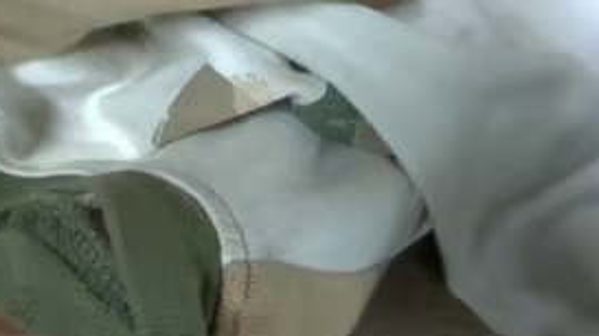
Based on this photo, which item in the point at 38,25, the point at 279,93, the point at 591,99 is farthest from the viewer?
the point at 591,99

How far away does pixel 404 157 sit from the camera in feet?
0.71

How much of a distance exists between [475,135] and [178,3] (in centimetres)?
9.9

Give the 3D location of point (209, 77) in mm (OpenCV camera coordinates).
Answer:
(-26, -25, 199)

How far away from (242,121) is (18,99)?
0.205 feet

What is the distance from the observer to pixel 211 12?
19.8 cm

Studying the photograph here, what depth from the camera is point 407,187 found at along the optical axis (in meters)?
0.22

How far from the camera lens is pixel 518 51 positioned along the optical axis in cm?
22.7

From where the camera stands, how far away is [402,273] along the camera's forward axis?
233 millimetres

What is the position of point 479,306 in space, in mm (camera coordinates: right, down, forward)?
(58, 45, 239)

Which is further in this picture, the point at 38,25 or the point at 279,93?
the point at 279,93

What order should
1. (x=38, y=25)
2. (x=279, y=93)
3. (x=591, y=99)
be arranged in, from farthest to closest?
(x=591, y=99) → (x=279, y=93) → (x=38, y=25)

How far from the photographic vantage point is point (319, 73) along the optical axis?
20.7 centimetres

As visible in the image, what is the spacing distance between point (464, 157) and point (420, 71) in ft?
0.10

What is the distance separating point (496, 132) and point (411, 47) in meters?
0.04

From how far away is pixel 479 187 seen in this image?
0.23 metres

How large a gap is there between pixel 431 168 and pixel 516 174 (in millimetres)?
30

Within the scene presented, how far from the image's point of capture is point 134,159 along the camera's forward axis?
0.19 metres

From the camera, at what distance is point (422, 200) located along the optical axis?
222 mm

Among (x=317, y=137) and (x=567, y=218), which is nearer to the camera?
(x=317, y=137)

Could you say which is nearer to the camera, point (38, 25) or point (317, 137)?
point (38, 25)

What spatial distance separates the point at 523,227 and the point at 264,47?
0.10 metres

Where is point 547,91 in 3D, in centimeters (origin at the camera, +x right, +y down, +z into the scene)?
(7.6, -2.4, 23.0)
